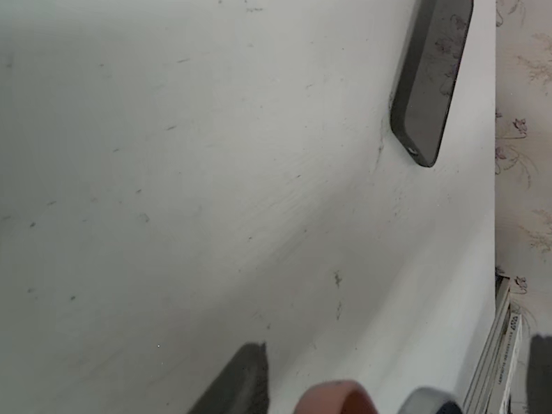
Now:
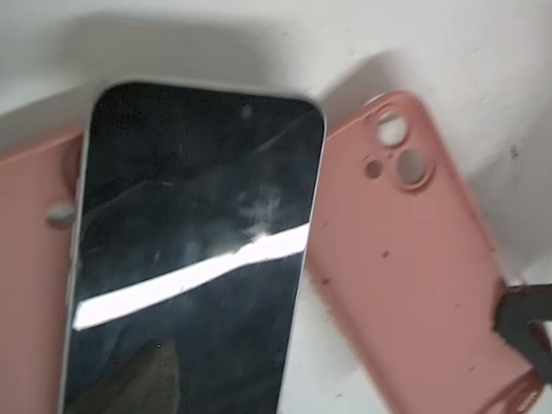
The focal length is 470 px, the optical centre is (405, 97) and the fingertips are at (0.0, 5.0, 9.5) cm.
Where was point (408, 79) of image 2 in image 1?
[228, 232]
